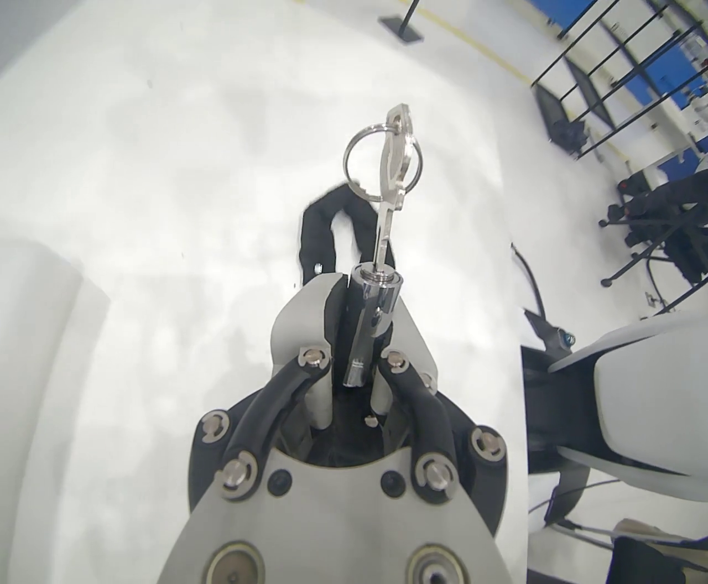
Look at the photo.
Of the spot at pixel [548, 50] and the spot at pixel [547, 25], the one farther from the camera is the spot at pixel [547, 25].
From the viewpoint of this photo, the spot at pixel [467, 28] is 2.33 m away.
The distance from the spot at pixel [485, 194] to the spot at pixel [222, 393] is 0.42 m.
The estimated depth of the spot at pixel [572, 231] from the camera is 1.76 m.
